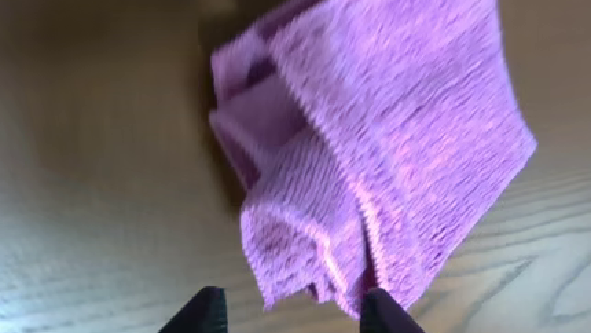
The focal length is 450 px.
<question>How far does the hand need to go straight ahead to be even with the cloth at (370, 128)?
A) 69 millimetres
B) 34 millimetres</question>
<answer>A</answer>
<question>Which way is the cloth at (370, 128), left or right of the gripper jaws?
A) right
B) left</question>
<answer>A</answer>
